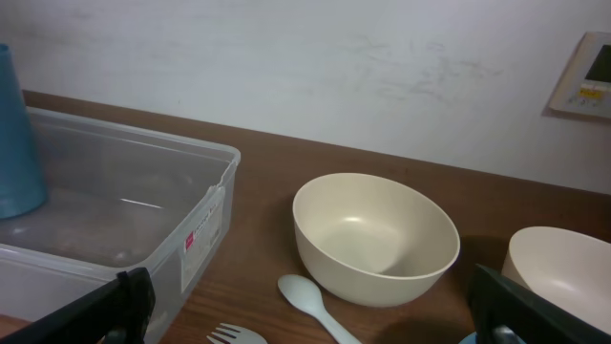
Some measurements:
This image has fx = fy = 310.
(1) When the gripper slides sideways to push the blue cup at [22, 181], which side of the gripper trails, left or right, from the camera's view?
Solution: right
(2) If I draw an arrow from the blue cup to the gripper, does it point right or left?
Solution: right
